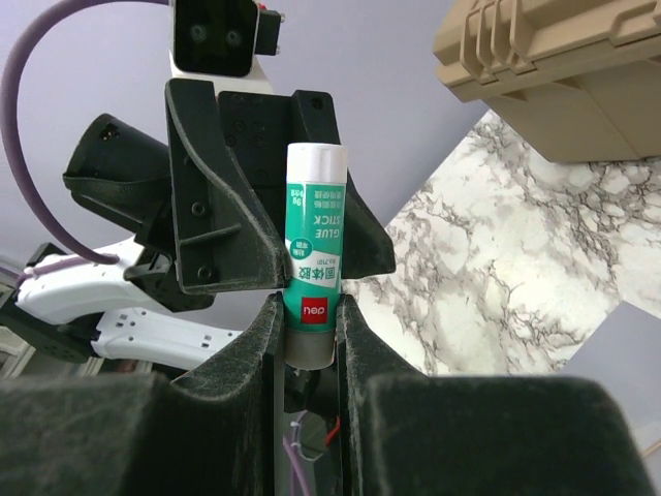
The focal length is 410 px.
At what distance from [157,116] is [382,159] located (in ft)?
1.21

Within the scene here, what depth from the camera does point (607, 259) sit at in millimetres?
372

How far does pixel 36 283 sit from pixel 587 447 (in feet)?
1.61

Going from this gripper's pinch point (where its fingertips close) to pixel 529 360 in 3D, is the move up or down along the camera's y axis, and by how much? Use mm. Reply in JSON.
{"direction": "down", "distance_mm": 85}

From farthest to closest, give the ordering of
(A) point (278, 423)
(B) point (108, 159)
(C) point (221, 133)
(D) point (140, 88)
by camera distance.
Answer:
1. (D) point (140, 88)
2. (B) point (108, 159)
3. (C) point (221, 133)
4. (A) point (278, 423)

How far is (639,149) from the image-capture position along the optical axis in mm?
373

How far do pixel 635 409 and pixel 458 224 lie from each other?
0.32 meters

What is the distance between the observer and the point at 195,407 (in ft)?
0.14

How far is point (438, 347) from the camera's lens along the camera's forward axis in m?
0.48

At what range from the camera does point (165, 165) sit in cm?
26.1

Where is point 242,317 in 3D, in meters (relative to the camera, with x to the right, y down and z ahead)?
(-0.187, 0.137, 0.829)

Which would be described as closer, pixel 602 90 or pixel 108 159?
pixel 108 159

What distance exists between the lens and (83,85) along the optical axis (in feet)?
1.90

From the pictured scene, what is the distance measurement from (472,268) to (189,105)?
410 millimetres

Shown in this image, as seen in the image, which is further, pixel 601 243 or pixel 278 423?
pixel 601 243

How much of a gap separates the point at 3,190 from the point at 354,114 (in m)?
0.57

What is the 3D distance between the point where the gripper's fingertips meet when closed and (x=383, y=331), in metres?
0.45

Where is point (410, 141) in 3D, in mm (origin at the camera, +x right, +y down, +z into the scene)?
(133, -190, 699)

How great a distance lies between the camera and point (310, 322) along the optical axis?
13.2 centimetres

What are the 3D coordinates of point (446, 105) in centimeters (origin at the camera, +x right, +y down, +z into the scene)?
(19.0, -24.4, 67.8)

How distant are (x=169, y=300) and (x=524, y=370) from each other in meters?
0.33

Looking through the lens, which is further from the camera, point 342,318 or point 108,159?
point 108,159

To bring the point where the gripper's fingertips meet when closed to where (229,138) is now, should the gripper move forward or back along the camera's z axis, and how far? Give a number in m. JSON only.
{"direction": "forward", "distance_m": 0.055}

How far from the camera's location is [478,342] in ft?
1.44

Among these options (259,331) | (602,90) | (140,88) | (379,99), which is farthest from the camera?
(379,99)

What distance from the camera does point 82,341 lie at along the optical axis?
0.46 metres

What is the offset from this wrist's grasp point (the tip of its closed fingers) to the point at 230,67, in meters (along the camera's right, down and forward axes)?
(-0.050, -0.118, 0.068)
